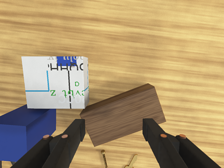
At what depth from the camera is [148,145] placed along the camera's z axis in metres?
0.208

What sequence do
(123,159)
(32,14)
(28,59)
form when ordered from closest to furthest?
(28,59) → (32,14) → (123,159)

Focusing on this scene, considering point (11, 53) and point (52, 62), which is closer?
point (52, 62)

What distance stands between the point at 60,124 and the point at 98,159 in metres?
0.094

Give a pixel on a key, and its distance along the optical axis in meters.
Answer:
(132,162), 0.210 meters

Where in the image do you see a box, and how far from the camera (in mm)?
(56,82), 156 mm

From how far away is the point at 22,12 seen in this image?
17.4 centimetres

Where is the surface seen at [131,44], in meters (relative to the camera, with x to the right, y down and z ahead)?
(0.029, -0.061, 0.181)

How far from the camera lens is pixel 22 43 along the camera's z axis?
0.181m

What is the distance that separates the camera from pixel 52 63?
0.153 metres

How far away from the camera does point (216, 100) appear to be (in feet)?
0.637

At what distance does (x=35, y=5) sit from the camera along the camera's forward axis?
173mm

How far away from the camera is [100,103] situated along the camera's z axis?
0.181 m

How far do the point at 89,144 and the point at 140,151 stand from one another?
90 mm

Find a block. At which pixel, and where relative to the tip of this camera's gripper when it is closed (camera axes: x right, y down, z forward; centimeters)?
(122,114), offset (1.2, -0.6, 2.9)

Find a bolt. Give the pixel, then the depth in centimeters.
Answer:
(103, 153), 20.2 centimeters

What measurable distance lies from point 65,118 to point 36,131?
2.18 inches

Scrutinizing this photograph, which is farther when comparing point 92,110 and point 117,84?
point 117,84

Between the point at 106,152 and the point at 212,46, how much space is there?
9.62 inches

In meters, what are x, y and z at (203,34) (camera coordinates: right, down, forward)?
(0.139, -0.074, 0.178)

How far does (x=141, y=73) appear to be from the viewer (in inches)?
7.38
